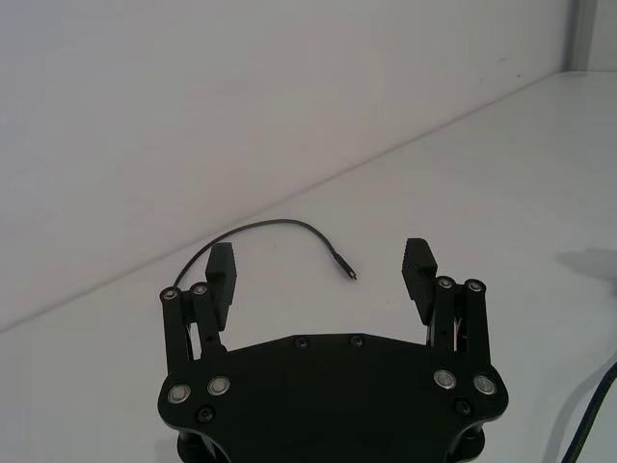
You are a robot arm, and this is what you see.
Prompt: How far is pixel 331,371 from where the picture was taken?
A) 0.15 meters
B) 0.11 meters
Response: B) 0.11 meters

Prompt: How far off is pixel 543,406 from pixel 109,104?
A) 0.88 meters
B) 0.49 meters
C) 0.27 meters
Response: B) 0.49 meters

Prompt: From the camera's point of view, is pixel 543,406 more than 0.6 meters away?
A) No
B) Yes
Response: A) No

